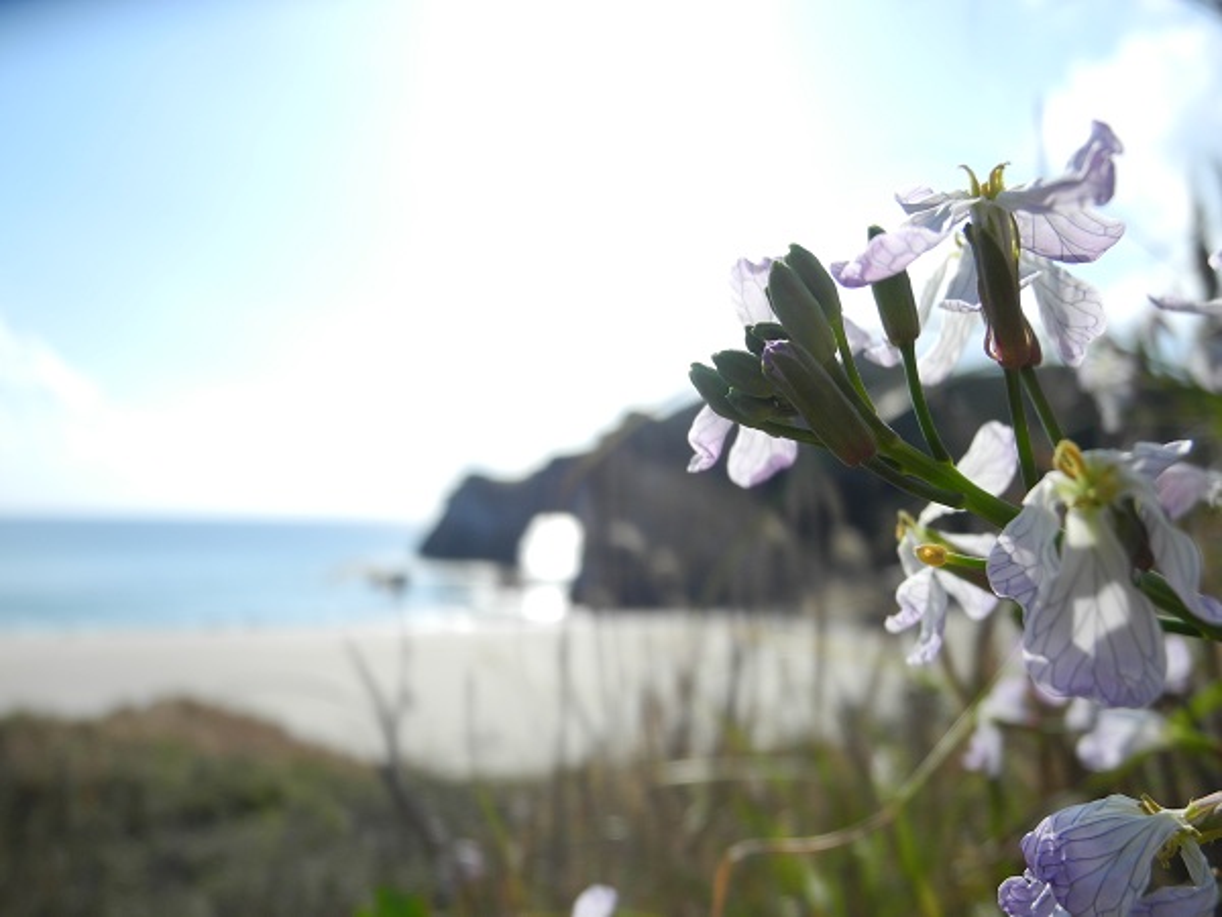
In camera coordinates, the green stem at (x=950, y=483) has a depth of 171 millimetres.
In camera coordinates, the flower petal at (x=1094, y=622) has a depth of 151 millimetres.
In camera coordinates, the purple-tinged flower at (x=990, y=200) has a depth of 181 millimetres.
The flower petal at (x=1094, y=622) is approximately 11 millimetres in width.
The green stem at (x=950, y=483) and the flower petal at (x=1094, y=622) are 24 millimetres apart.
